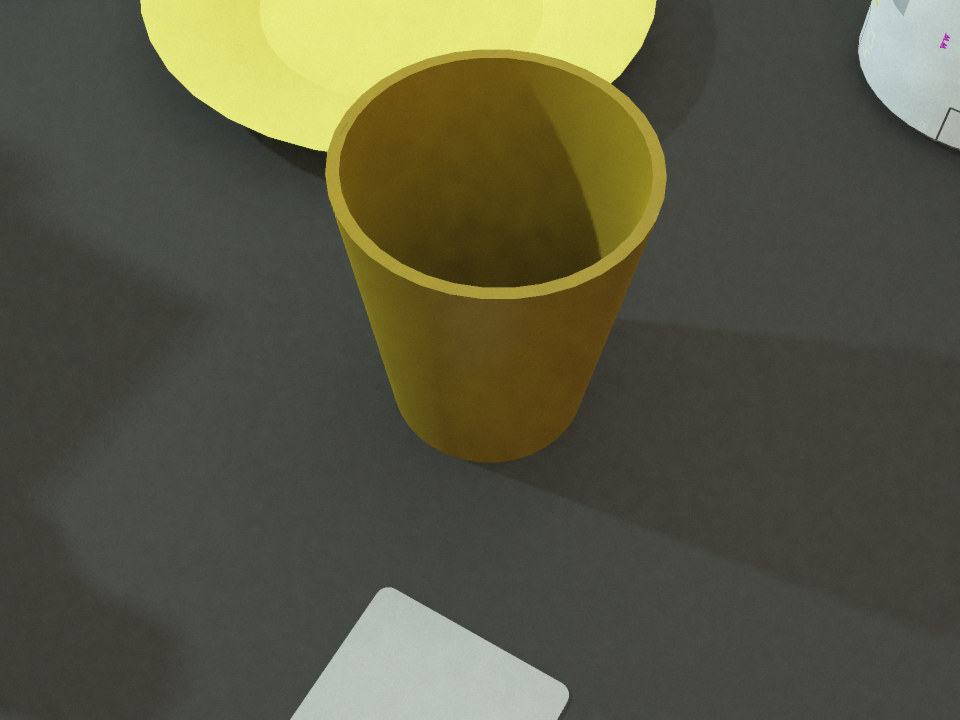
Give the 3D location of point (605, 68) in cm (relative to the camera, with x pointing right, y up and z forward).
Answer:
(4.0, 9.4, 39.4)

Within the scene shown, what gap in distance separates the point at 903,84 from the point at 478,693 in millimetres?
236

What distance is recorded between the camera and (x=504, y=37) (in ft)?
1.38

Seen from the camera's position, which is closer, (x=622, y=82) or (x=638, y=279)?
(x=638, y=279)

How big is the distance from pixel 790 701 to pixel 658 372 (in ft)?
0.32

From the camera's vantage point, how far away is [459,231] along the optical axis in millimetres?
332

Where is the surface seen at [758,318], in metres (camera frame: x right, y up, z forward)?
(0.081, 0.012, 0.359)

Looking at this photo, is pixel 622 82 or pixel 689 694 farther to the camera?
pixel 622 82

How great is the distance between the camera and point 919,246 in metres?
0.38

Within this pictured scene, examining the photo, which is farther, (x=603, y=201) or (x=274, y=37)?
(x=274, y=37)

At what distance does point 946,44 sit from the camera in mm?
368

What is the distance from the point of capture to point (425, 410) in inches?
12.29

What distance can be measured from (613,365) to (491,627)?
86mm

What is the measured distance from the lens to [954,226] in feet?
1.25

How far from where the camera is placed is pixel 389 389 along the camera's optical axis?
0.34 m

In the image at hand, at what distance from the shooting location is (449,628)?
0.990 feet

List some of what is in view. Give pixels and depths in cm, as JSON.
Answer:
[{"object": "cup", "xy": [493, 215], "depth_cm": 33.0}]

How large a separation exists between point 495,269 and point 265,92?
10.6 centimetres
